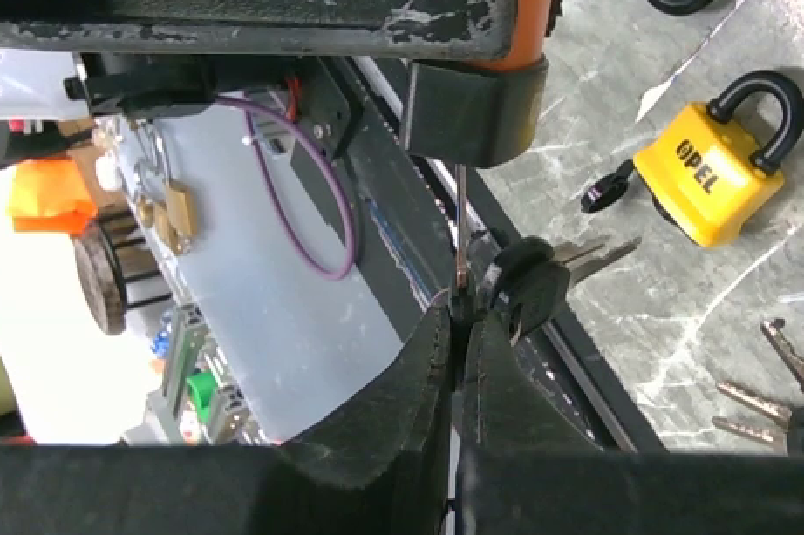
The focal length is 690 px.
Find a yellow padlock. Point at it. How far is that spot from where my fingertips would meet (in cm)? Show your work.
Where the fingertips would meet: at (463, 322), depth ≈ 14.9 cm
Yellow padlock: at (707, 171), depth ≈ 25.3 cm
Forward = object depth - fingertip depth = 25.3 - 14.9 = 10.4 cm
Right of the fingertips ≈ 8.6 cm
Down from the fingertips ≈ -4.3 cm
Distance = √(forward² + right² + down²) = √(10.4² + 8.6² + (-4.3)²) = 14.2 cm
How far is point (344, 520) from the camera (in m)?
0.046
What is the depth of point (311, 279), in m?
0.581
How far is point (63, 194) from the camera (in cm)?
216.7
